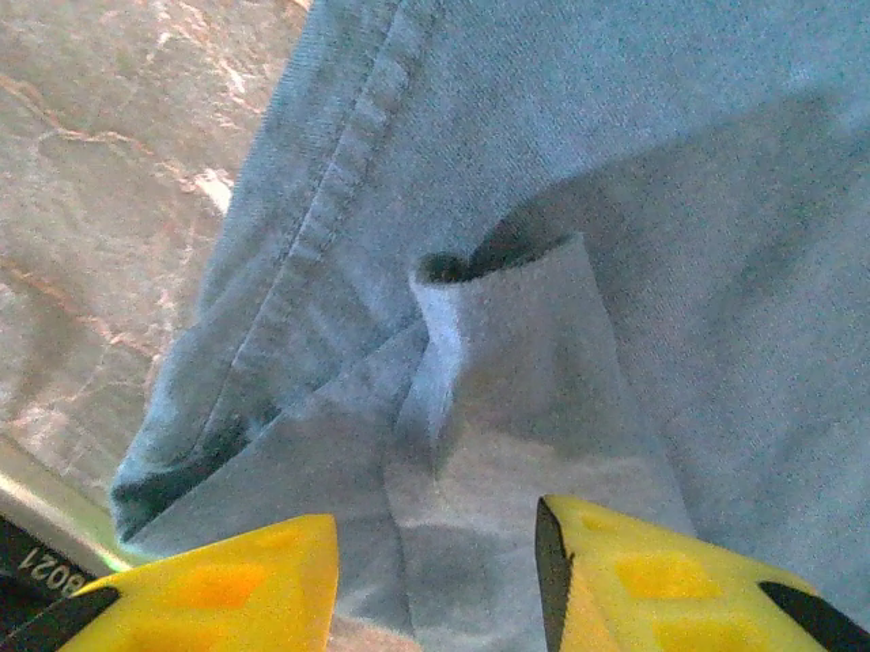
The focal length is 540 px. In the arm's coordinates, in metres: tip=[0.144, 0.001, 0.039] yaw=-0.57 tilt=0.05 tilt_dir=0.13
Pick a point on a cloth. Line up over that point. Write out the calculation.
Cloth: pixel (541, 247)
Where the gripper would land: (431, 444)
Error right in the picture: about 0.023 m
Error up in the picture: about 0.041 m
Picture right, in the arm's axes = (cos(yaw), sin(yaw)) = (cos(-0.57), sin(-0.57)) = (0.842, -0.540)
Picture up, in the arm's axes = (-sin(yaw), cos(yaw)) = (0.540, 0.842)
Move = error right * picture right + error up * picture up = 0.023 * (0.842, -0.540) + 0.041 * (0.540, 0.842) = (0.042, 0.022) m
Target = tip + move = (0.144, 0.001) + (0.042, 0.022) = (0.186, 0.023) m
Distance to move = sqrt(0.042^2 + 0.022^2) = 0.047 m
Lined up before the move (within 0.02 m)? 0.047 >= 0.02, so no
